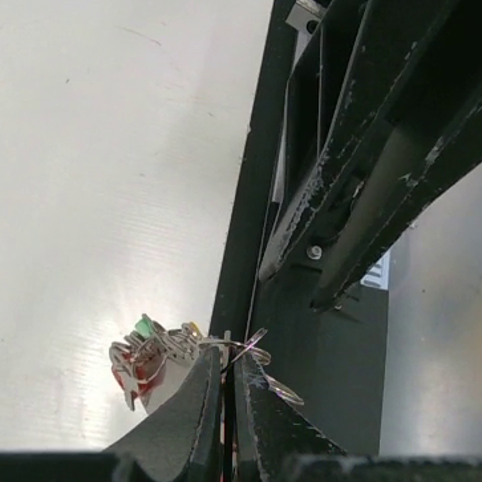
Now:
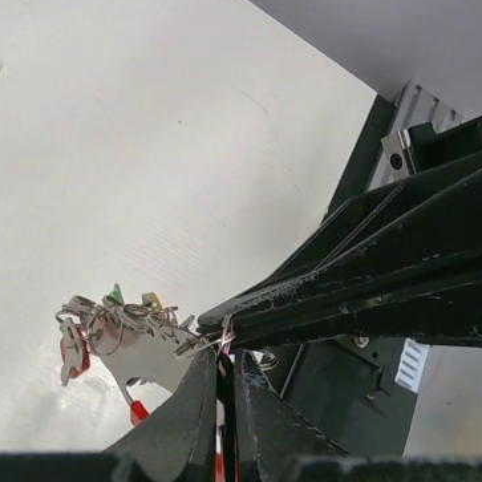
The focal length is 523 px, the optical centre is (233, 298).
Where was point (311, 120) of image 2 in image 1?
[209, 38]
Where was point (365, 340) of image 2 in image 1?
[318, 251]
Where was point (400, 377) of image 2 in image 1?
[366, 279]
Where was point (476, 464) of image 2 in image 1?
on the gripper
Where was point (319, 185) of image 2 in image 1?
[234, 105]
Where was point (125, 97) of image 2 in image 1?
[2, 71]
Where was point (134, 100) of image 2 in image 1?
[13, 71]
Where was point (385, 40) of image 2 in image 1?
out of view
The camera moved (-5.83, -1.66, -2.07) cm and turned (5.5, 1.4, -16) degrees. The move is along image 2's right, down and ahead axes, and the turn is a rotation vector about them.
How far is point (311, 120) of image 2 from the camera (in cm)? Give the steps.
In image 1: (209, 38)
Lens distortion: small
Corrected for the turn = (209, 38) rotated by (-5.5, -1.4, 16) degrees = (260, 99)
Shift in x = 260 - 311 = -51 px
Pixels from centre = 260 - 233 = 27 px
Depth = (focal length · move right - pixels from centre · move ahead) / shift = (523 · (-5.83) - 27 · (-2.07)) / (-51) = (-3049.09 - (-55.89)) / (-51) = -2993.2 / (-51) = 58.7 cm
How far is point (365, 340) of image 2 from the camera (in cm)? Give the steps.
In image 1: (318, 251)
Lens distortion: small
Corrected for the turn = (318, 251) rotated by (-5.5, -1.4, 16) degrees = (308, 324)
Shift in x = 308 - 365 = -57 px
Pixels from centre = 308 - 233 = 75 px
Depth = (focal length · move right - pixels from centre · move ahead) / shift = (523 · (-5.83) - 75 · (-2.07)) / (-57) = (-3049.09 - (-155.25)) / (-57) = -2893.84 / (-57) = 50.8 cm
